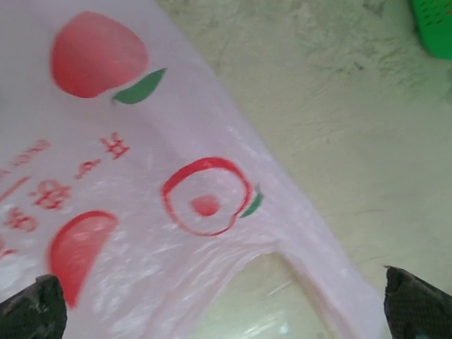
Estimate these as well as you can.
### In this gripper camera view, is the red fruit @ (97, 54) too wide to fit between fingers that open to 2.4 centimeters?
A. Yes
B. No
A.

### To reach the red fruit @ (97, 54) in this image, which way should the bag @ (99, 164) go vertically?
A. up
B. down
A.

